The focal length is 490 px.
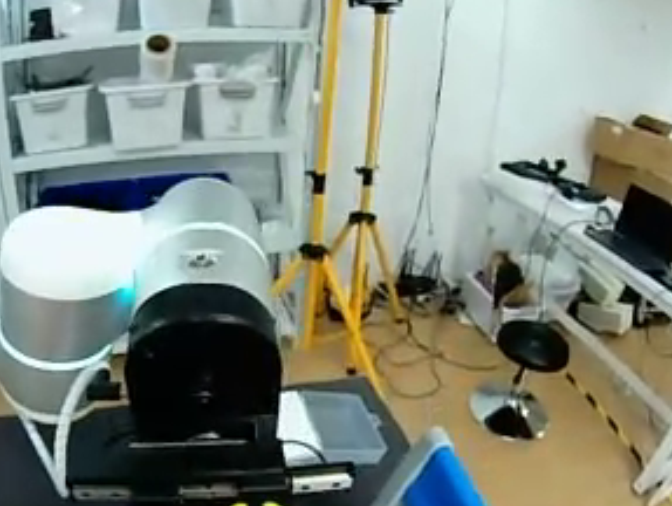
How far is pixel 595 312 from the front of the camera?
2686mm

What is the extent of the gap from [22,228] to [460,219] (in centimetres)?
277.3

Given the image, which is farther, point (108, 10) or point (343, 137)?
point (343, 137)

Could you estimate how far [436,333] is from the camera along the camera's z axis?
2.531 metres

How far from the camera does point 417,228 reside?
2.814 m

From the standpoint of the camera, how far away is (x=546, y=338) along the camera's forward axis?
1871mm

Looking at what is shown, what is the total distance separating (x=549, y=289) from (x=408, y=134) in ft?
3.811

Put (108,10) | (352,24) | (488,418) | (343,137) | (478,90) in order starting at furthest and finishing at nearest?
(478,90), (343,137), (352,24), (488,418), (108,10)

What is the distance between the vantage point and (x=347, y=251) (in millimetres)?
2574

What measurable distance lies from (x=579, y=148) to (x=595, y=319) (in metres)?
1.141

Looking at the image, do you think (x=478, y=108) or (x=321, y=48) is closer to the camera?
(x=321, y=48)

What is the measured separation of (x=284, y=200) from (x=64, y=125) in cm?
105.3

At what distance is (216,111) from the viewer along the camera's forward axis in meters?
1.685

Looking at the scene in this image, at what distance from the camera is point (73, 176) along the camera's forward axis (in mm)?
2082

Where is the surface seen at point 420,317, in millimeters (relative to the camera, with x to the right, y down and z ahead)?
(463, 340, 2662)

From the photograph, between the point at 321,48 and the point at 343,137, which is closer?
the point at 321,48

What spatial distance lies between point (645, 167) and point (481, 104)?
1.253 m

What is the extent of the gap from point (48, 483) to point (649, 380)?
9.314 ft

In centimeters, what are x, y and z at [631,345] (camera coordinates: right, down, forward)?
(184.4, 48.1, 262.6)

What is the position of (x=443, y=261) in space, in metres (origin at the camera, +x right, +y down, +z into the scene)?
(0.658, 0.037, 2.978)

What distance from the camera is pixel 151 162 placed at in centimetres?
218.6

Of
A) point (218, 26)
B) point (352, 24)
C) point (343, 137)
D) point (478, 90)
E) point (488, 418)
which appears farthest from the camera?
point (478, 90)

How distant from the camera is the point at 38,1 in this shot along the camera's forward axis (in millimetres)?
1677
